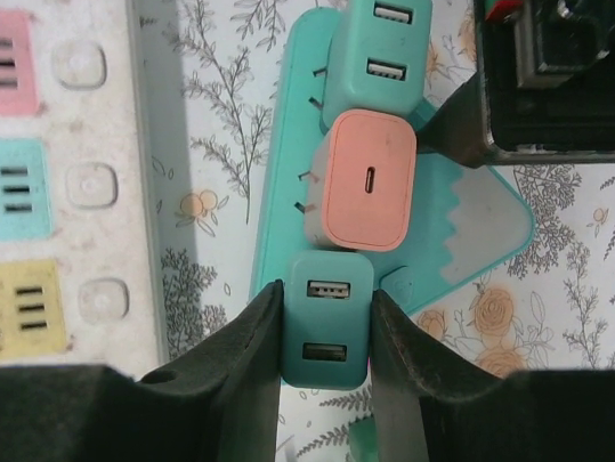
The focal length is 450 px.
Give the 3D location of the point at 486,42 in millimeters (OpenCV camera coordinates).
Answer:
(40, -42, 99)

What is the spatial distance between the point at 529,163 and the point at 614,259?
21.1cm

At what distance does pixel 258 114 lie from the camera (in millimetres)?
207

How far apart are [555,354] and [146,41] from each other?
10.82 inches

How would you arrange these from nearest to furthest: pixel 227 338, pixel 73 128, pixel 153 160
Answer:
pixel 227 338 → pixel 73 128 → pixel 153 160

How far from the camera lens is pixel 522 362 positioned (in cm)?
25.5

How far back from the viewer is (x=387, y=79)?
0.13 metres

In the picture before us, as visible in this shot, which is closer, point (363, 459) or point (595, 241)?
point (363, 459)

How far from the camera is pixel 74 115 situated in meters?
0.16

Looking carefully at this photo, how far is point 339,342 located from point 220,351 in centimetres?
4.3

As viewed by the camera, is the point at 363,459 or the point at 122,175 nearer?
the point at 122,175

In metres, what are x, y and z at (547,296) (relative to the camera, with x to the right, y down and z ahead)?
(0.141, 0.038, 0.255)

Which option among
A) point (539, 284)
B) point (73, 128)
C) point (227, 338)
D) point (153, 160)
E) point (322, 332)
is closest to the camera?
point (227, 338)

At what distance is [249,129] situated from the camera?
0.21 metres

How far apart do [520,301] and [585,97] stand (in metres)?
0.18

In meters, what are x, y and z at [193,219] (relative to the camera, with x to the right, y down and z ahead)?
(-0.051, -0.005, 0.203)

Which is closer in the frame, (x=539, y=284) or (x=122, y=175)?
(x=122, y=175)

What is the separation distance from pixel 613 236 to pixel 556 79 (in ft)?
0.73

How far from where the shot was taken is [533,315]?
25.4 centimetres

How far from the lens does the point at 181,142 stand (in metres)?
0.20

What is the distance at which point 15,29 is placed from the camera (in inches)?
6.10

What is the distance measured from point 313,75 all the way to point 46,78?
0.302 ft

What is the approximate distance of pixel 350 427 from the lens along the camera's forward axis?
0.23 meters
